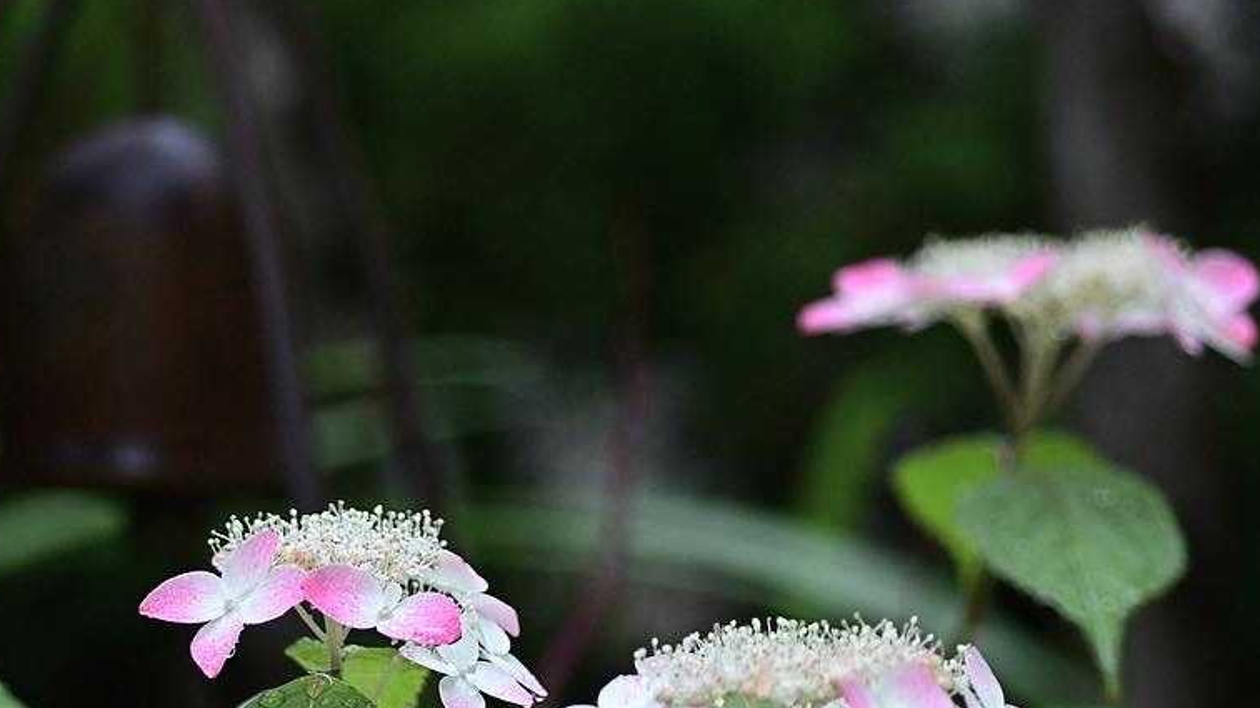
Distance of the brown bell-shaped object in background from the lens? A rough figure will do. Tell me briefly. It's 44 inches away.
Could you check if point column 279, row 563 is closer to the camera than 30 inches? yes
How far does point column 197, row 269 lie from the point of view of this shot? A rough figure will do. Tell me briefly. It's roughly 45 inches from the lens.
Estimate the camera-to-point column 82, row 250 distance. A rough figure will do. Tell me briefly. The depth is 44 inches.
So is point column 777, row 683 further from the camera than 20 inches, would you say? yes
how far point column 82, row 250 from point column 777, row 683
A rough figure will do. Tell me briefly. The distance is about 22 inches.
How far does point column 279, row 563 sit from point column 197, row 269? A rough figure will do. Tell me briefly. About 20 inches, straight-line.
